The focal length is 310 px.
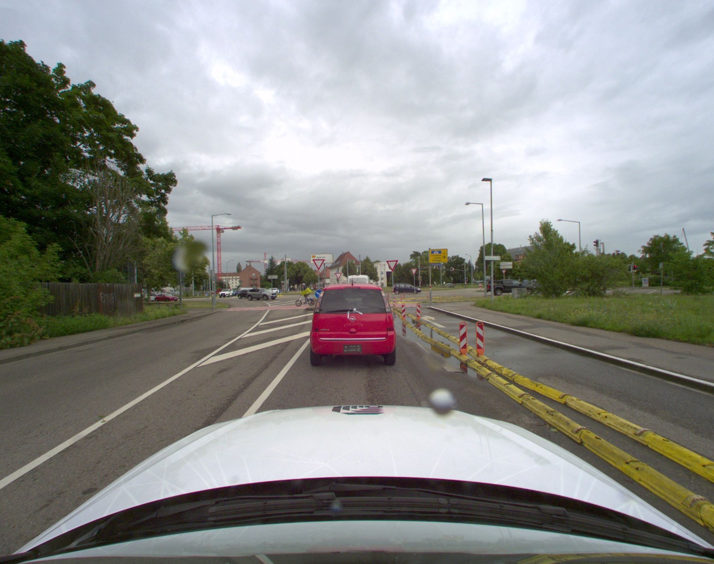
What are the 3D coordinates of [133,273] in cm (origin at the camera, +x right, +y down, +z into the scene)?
(-1277, -49, 1764)

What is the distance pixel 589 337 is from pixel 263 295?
1521 inches

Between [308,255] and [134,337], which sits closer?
[134,337]

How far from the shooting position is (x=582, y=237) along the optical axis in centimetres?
4447

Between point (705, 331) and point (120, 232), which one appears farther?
point (120, 232)

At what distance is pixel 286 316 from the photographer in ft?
55.0

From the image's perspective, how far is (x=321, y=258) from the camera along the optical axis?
2496cm

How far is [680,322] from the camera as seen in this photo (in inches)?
345

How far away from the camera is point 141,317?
1662 centimetres

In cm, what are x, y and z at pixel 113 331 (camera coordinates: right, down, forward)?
(-980, 199, 1237)

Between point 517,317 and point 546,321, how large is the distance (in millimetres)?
1511

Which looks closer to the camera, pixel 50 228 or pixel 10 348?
pixel 10 348

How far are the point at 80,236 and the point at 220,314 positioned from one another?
8.50 metres

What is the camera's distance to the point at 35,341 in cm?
1021

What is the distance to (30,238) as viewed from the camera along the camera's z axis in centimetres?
1202

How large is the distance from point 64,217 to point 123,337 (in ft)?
28.4

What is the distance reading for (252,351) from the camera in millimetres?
7675

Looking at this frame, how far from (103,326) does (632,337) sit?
18.8 metres

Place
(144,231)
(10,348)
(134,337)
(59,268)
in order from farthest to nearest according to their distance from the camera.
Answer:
(144,231) > (59,268) > (134,337) > (10,348)

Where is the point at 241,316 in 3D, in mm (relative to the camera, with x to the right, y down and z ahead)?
(-6985, 2048, 18722)

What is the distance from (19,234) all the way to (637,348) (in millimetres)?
20101

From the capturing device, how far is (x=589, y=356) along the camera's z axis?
22.0 ft

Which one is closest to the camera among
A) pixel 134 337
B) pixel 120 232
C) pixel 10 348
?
pixel 10 348
